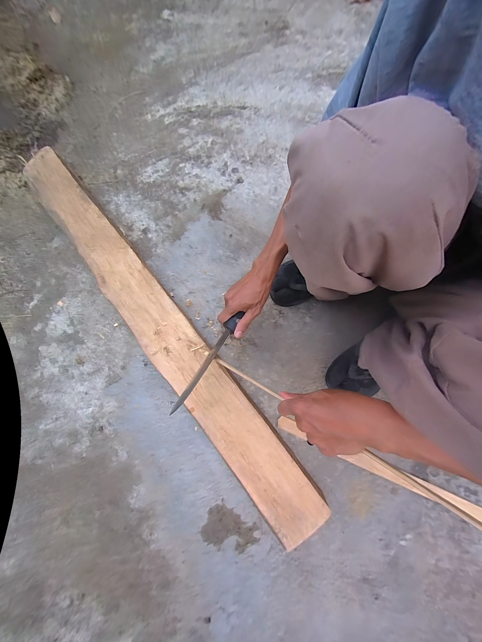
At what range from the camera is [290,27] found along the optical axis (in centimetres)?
71.7

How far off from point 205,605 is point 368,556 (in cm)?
35.3

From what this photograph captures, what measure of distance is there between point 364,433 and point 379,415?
0.028 m

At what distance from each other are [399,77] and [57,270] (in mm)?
755

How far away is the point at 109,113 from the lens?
68.0 centimetres

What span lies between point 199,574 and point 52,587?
0.312 metres

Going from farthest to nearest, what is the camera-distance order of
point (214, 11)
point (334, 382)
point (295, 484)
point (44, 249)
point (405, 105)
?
point (214, 11)
point (44, 249)
point (334, 382)
point (295, 484)
point (405, 105)

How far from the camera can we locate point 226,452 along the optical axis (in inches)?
17.80

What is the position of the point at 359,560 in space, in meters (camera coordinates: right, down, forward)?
(0.247, 0.503, 0.455)

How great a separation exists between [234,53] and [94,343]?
1013mm

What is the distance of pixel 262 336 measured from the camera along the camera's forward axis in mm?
546

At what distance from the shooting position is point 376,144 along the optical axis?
12.5 centimetres

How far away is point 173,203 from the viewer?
2.031 feet

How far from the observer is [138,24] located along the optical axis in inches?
29.10

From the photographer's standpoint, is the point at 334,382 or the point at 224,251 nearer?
the point at 334,382

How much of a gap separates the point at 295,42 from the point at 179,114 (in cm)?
45.7

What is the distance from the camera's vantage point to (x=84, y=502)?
489 mm

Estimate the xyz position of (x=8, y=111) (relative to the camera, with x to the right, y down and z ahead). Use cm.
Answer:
(-73.8, -66.5, 69.0)

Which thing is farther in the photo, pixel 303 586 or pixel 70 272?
pixel 70 272

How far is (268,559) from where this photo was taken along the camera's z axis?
45.9 cm

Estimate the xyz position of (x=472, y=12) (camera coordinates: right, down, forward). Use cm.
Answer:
(14.5, -19.4, 13.6)

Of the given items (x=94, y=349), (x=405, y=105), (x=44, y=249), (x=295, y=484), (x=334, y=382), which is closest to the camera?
(x=405, y=105)

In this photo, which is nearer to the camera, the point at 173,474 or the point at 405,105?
the point at 405,105
